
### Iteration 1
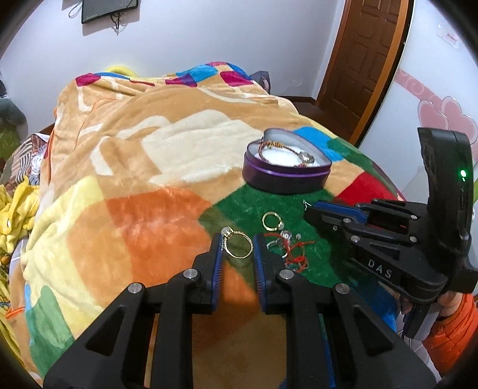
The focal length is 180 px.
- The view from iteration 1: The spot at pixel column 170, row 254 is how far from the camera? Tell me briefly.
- Somewhere near 11.4 cm.

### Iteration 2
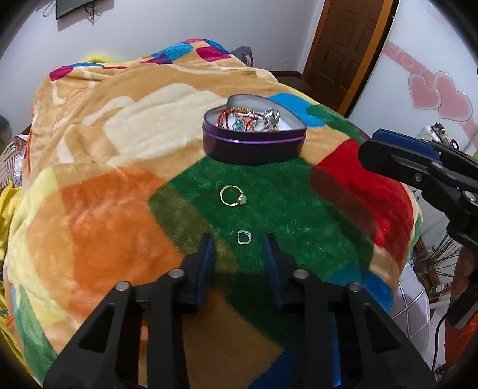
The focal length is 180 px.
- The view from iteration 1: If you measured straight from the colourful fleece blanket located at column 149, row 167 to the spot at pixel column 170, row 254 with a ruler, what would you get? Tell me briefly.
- approx 13.4 cm

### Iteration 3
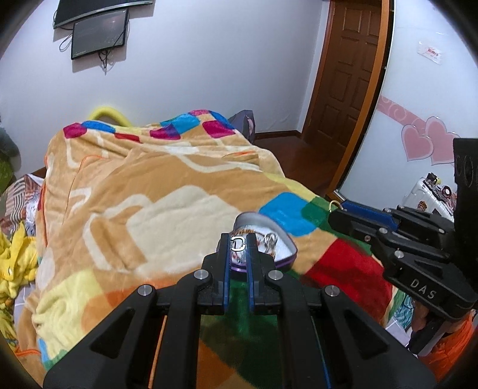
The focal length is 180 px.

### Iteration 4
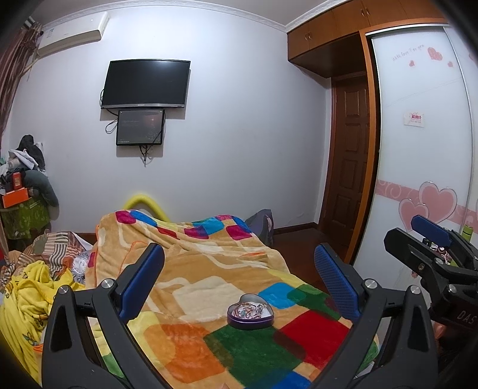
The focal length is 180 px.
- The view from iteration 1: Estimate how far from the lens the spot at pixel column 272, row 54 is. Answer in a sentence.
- I'd estimate 131.5 cm.
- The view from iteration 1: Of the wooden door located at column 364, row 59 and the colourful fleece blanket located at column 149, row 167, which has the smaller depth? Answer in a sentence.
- It looks like the colourful fleece blanket is nearer.
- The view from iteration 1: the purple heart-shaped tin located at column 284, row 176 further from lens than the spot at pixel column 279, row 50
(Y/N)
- N
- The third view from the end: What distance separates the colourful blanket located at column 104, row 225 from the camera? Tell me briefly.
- 9.3 cm.
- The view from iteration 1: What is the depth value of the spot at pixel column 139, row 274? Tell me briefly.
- About 9.6 cm.
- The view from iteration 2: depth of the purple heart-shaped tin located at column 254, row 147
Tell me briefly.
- About 15.5 cm.
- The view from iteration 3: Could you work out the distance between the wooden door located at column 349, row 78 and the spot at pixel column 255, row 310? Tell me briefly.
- 202.5 cm
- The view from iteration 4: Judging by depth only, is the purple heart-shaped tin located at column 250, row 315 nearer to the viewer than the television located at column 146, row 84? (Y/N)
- Y
